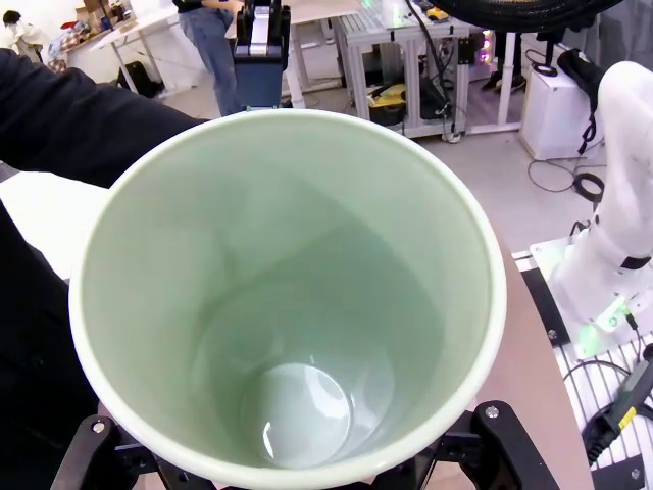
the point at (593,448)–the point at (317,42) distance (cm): 381.5
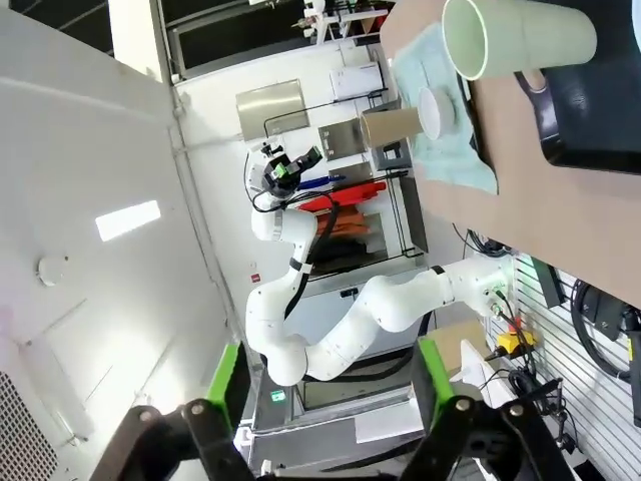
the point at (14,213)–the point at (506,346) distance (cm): 222.6
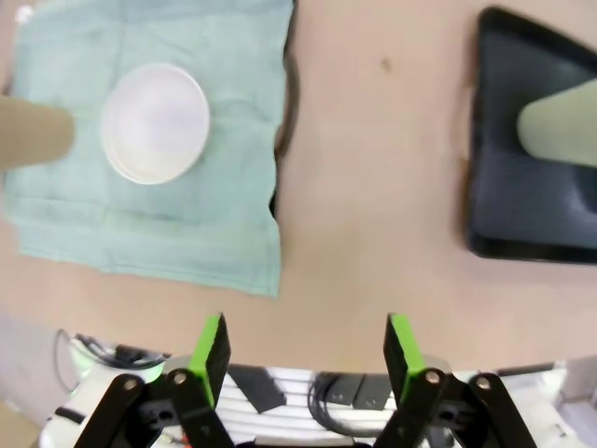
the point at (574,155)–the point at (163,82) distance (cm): 39.6
